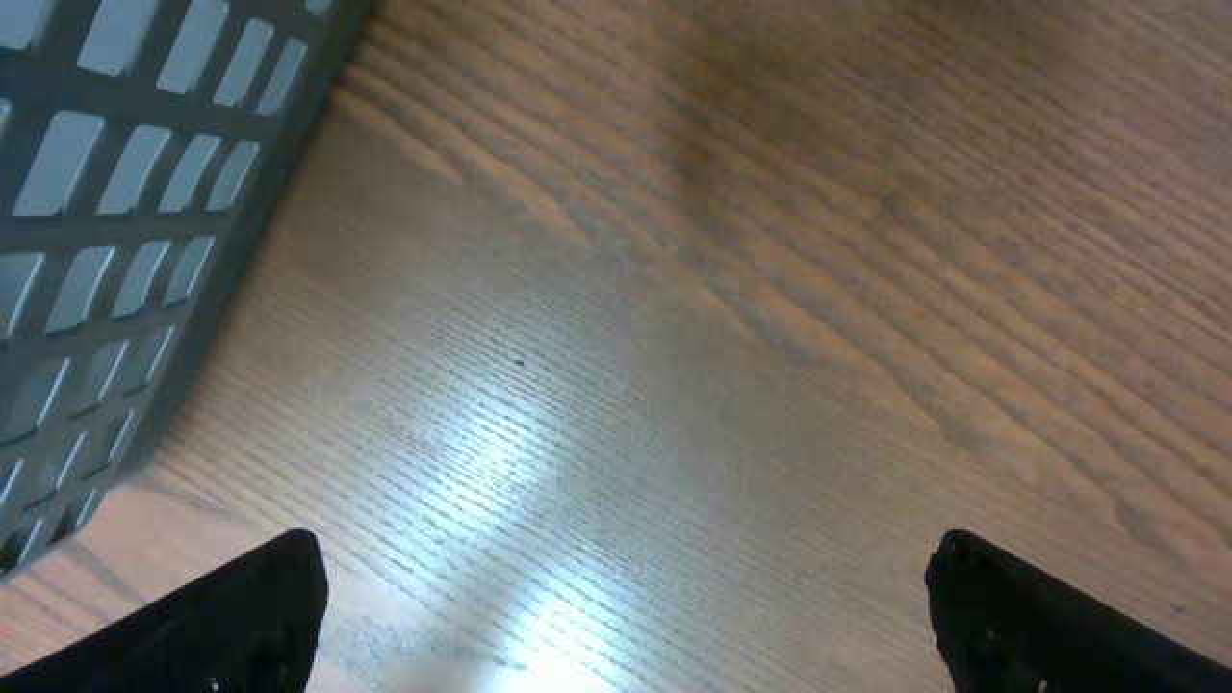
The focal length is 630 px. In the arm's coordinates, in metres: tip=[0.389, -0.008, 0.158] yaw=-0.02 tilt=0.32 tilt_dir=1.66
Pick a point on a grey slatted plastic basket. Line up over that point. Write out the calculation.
Grey slatted plastic basket: at (164, 93)
Going straight down, the gripper lands at: (632, 374)
Error right in the picture ~ -0.115 m
Error up in the picture ~ 0.088 m
Picture right, in the arm's axes = (cos(yaw), sin(yaw)) = (cos(-0.02), sin(-0.02)) = (1.000, -0.020)
Picture up, in the arm's axes = (-sin(yaw), cos(yaw)) = (0.020, 1.000)
Move = error right * picture right + error up * picture up = -0.115 * (1.000, -0.020) + 0.088 * (0.020, 1.000) = (-0.113, 0.090) m
Goal = tip + move = (0.389, -0.008) + (-0.113, 0.090) = (0.276, 0.082) m
Distance to move = sqrt((-0.113)**2 + 0.090**2) = 0.144 m
Lined up before moving (within 0.02 m)? 0.144 >= 0.02, so no
